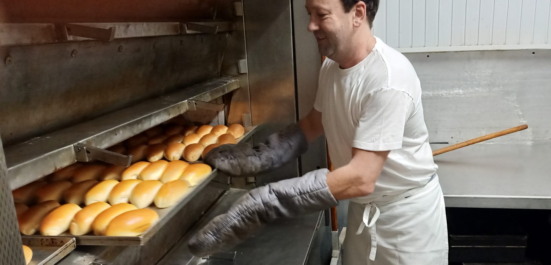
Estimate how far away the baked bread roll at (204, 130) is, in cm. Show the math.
Edge pixels: (196, 133), (212, 126)
Real size ≈ 8.0 cm
Size in pixels = √((212 - 196)² + (133 - 126)²) = 17 px
Focal length ≈ 400 px
Depth = focal length × real size / size in pixels = 400 × 8.0 / 17 = 188.2 cm
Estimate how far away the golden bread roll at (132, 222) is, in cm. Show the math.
Edge pixels: (107, 226), (158, 220)
Real size ≈ 13.0 cm
Size in pixels = √((158 - 107)² + (226 - 220)²) = 51 px
Depth = focal length × real size / size in pixels = 400 × 13.0 / 51 = 102.0 cm
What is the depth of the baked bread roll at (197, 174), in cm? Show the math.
Edge pixels: (179, 178), (211, 169)
Real size ≈ 11.3 cm
Size in pixels = √((211 - 179)² + (178 - 169)²) = 33 px
Depth = focal length × real size / size in pixels = 400 × 11.3 / 33 = 137.0 cm
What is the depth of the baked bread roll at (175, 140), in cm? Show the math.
Edge pixels: (164, 140), (184, 137)
Real size ≈ 8.6 cm
Size in pixels = √((184 - 164)² + (140 - 137)²) = 20 px
Depth = focal length × real size / size in pixels = 400 × 8.6 / 20 = 172.0 cm
